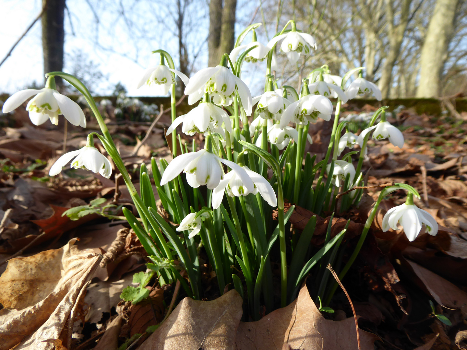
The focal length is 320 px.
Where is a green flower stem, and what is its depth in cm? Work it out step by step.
Position in the image: (282, 244)
Endpoints: (279, 179), (285, 306)
Size in the image = √((285 − 279)² + (306 − 179)²) = 127 px
True size ≈ 5.7 cm
Distance = focal length × true size / size in the image = 320 × 5.7 / 127 = 14.4 cm
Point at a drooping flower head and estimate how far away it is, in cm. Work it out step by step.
Position in the image: (202, 169)
Endpoints: (167, 166), (245, 172)
Size in the image = √((245 − 167)² + (172 − 166)²) = 78 px
True size ≈ 3.0 cm
Distance = focal length × true size / size in the image = 320 × 3.0 / 78 = 12.3 cm
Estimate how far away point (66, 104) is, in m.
0.141
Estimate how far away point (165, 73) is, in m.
0.168
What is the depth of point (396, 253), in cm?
18.3
